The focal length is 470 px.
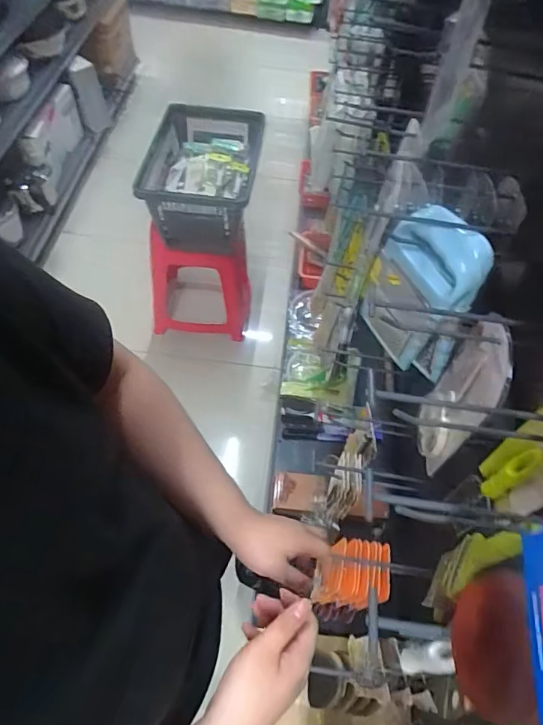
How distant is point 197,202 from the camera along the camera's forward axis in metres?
1.24

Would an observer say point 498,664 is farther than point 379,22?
No

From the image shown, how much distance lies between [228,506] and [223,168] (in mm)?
1148

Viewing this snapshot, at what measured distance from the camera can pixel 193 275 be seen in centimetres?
186.7

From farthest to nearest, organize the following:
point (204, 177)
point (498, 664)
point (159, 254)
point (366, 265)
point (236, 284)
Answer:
point (236, 284) → point (159, 254) → point (204, 177) → point (366, 265) → point (498, 664)

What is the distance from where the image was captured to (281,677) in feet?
1.31

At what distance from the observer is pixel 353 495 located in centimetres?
75.3

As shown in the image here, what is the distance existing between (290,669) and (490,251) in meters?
0.49

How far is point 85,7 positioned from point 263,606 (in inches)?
91.21

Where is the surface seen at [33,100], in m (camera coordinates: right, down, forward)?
(-0.863, -0.948, 1.693)

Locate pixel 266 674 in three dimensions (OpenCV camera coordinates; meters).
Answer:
(-0.004, 0.264, 0.396)

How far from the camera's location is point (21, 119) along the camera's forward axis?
1.68 meters

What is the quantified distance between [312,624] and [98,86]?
2234 mm

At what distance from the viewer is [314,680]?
851mm

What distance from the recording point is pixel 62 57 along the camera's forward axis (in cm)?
180.7

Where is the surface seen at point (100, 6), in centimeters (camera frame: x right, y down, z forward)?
(-74.2, -154.1, 202.2)

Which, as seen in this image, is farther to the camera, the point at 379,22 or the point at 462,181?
the point at 379,22

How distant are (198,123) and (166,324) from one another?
26.35 inches

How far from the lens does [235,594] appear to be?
119.3 centimetres

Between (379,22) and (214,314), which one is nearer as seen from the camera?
(379,22)

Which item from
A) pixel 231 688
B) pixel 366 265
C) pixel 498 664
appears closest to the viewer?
pixel 498 664

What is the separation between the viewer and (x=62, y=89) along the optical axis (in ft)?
6.01

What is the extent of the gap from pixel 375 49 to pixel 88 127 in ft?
4.11
